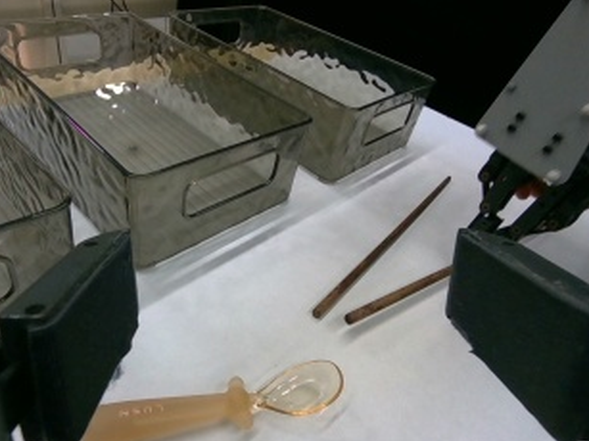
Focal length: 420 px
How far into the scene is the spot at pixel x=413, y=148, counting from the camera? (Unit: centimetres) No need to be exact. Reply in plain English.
The range from the camera to the spot at pixel x=413, y=148 is 48 cm.
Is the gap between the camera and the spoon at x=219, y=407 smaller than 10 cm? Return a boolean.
false
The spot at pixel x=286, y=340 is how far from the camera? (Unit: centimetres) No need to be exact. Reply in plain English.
Relative to the camera, the spot at pixel x=286, y=340 sits at a depth of 25 cm.
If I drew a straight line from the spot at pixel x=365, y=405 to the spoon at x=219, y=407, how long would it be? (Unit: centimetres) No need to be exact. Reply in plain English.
A straight line from the spot at pixel x=365, y=405 to the spoon at x=219, y=407 would be 8 cm long.
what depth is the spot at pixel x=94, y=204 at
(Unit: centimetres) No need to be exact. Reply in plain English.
Measured from the camera, the spot at pixel x=94, y=204 is 26 cm away.
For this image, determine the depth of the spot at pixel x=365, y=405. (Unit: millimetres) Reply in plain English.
The spot at pixel x=365, y=405 has a depth from the camera of 228 mm.
